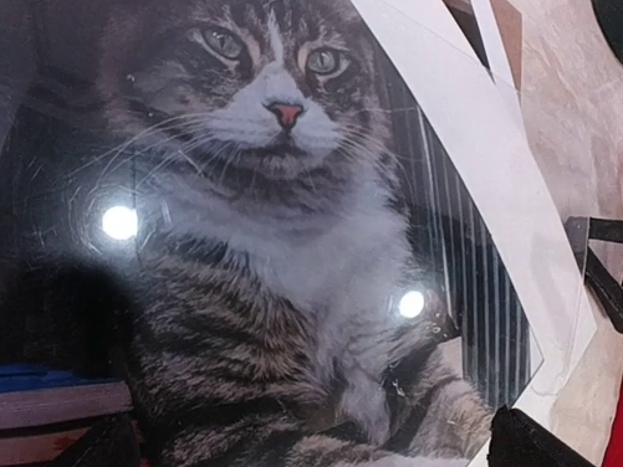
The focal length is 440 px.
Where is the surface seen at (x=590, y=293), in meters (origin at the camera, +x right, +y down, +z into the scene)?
(0.157, 0.035, 0.212)

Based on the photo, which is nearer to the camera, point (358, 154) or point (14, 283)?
point (14, 283)

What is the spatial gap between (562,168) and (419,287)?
0.430 feet

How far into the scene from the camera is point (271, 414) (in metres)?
0.12

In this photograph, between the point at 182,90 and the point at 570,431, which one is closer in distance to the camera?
the point at 182,90

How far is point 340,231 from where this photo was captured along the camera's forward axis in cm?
13.3

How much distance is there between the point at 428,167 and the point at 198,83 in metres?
0.09

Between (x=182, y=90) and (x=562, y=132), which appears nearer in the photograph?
(x=182, y=90)

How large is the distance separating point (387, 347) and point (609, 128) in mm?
249

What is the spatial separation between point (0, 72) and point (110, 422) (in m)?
0.09

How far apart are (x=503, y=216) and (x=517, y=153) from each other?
0.04 meters

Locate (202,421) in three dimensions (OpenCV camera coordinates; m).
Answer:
(-0.029, 0.050, 0.107)

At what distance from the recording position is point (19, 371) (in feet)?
0.29

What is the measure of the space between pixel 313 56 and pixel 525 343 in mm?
145

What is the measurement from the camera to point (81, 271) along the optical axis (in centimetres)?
9.8

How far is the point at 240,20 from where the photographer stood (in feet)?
0.41

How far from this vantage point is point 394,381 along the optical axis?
13.7 cm

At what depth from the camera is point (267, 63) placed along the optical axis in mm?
129

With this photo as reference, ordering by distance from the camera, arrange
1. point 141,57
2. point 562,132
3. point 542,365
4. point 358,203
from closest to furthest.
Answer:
point 141,57 < point 358,203 < point 542,365 < point 562,132

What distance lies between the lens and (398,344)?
139 millimetres

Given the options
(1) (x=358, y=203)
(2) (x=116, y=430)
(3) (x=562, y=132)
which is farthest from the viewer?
(3) (x=562, y=132)

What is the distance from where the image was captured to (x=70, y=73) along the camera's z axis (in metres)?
0.10

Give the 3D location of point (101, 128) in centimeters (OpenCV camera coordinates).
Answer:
(-5.5, -2.7, 10.4)
